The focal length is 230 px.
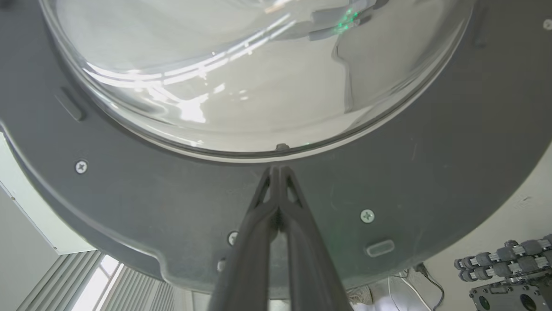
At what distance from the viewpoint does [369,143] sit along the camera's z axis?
13.6 centimetres

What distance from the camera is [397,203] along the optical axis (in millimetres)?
121

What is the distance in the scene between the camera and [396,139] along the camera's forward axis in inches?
5.17

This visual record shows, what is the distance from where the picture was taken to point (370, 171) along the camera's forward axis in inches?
5.03

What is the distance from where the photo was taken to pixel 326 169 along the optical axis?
0.134 metres

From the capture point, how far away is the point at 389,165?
0.126 metres

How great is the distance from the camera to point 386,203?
0.400 feet
